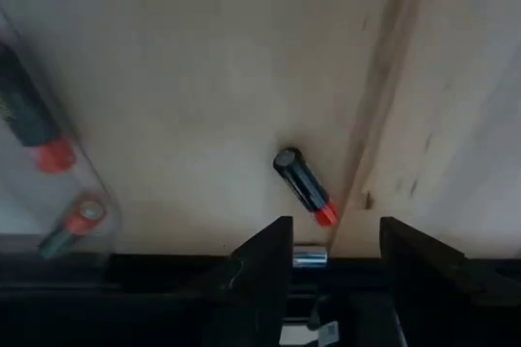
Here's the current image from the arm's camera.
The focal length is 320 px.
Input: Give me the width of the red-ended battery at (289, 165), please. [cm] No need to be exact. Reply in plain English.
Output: The red-ended battery at (289, 165) has a width of 1 centimeter.
